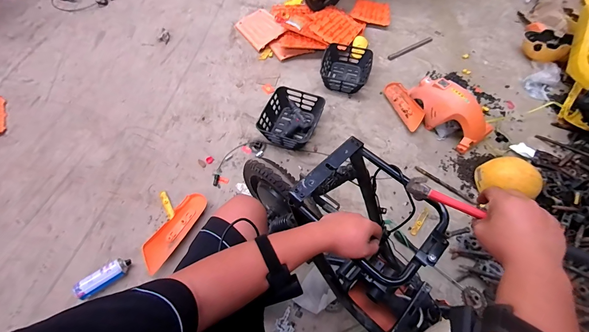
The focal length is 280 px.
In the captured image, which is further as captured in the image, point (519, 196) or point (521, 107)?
point (521, 107)

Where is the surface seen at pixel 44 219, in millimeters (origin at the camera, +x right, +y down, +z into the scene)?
(-1064, 229, 1180)

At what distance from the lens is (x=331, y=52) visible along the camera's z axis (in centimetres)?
185.1

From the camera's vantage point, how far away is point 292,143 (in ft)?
4.672

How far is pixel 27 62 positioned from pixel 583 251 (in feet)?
10.082

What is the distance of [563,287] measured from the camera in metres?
0.299

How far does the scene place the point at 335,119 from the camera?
1586 millimetres

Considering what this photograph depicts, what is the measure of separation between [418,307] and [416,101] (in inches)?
46.89

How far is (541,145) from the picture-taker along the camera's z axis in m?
1.575

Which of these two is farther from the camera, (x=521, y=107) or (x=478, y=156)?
(x=521, y=107)

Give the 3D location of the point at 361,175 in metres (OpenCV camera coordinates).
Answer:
(0.173, 0.025, 0.715)

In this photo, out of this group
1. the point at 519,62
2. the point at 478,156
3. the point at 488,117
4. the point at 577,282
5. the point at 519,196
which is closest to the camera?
the point at 519,196

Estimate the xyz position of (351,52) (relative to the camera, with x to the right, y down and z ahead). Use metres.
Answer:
(0.388, -0.765, 1.871)

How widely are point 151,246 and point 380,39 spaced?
2.014 m

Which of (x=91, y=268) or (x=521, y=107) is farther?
(x=521, y=107)

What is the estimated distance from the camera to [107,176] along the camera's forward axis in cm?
132.8

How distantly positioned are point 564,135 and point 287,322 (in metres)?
1.868

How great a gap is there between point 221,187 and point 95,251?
21.92 inches

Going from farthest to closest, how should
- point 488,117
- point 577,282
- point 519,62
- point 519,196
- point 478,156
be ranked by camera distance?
1. point 519,62
2. point 488,117
3. point 478,156
4. point 577,282
5. point 519,196

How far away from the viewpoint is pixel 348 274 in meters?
0.814

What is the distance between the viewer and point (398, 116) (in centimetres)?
162.4

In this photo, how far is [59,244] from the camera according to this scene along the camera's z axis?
113.1 cm

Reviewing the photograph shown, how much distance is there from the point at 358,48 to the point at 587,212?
145.4cm
